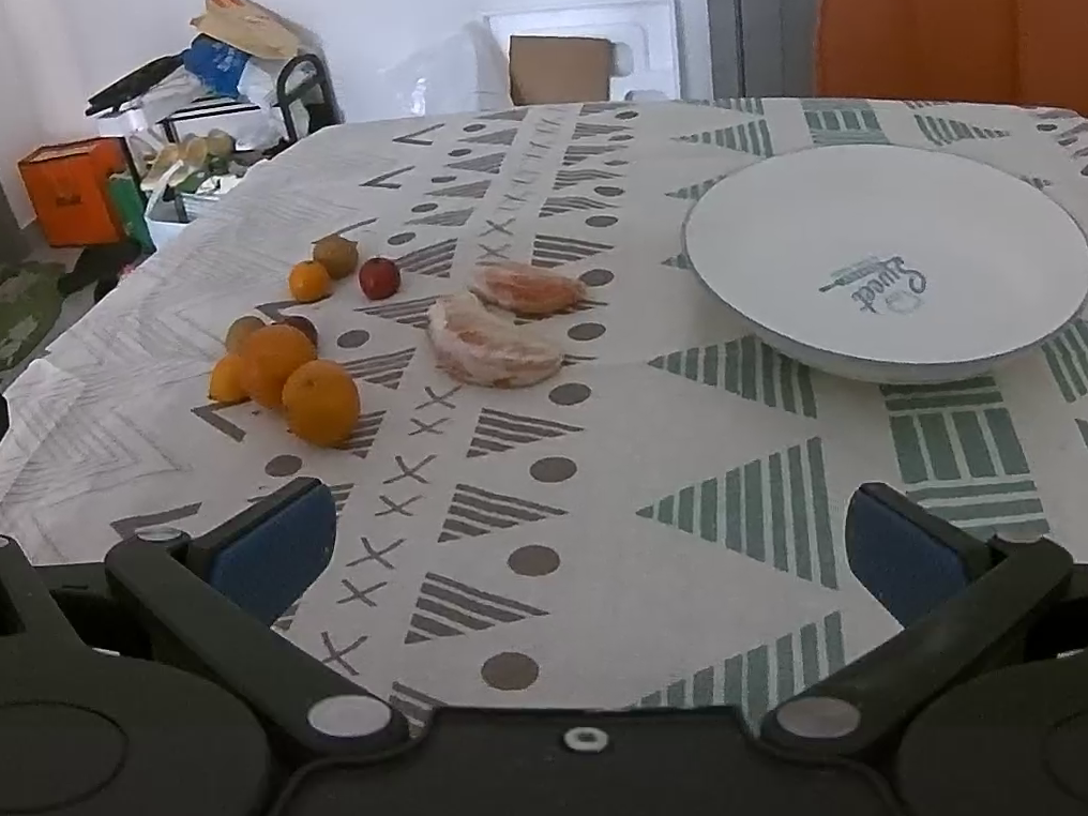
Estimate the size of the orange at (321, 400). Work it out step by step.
Actual size ≈ 3.9 cm
Opposite edges: (321, 361), (321, 447)
Apparent size = 447 - 361 = 86 px
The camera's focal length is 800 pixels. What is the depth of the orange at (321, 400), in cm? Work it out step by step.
Depth = focal length * actual size / apparent size = 800 * 3.9 / 86 = 36.3 cm
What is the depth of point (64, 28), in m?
2.09
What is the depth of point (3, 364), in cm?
182.5
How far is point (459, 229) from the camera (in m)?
0.49
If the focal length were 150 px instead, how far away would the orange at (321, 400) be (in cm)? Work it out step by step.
Depth = focal length * actual size / apparent size = 150 * 3.9 / 86 = 6.8 cm
